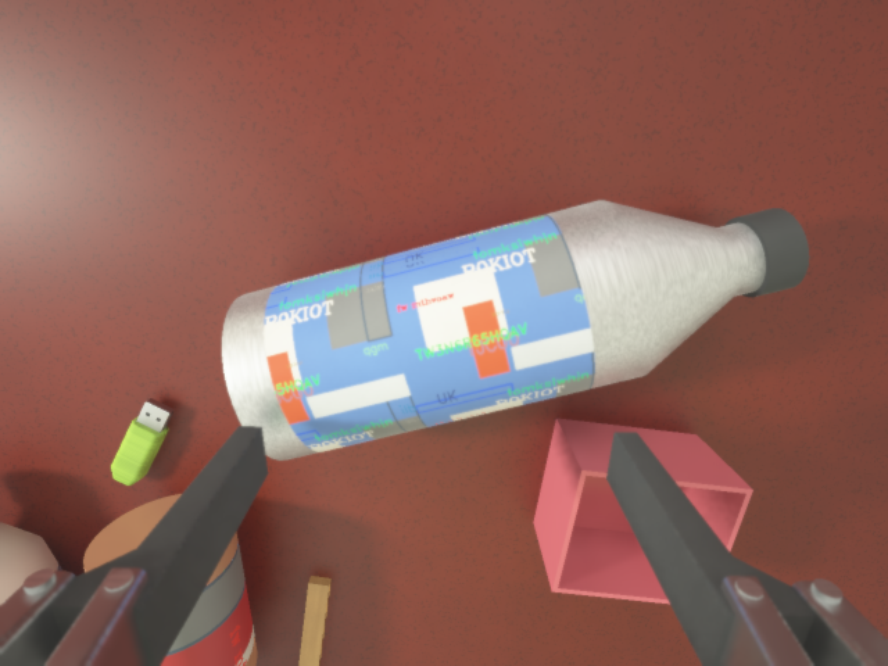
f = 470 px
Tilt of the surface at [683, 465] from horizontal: 90 degrees
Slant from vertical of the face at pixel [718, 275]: 62 degrees
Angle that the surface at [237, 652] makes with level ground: 75 degrees
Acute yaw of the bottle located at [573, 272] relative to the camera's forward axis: 75 degrees
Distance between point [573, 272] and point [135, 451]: 215 mm
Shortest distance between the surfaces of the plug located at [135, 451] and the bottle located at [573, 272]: 66 mm
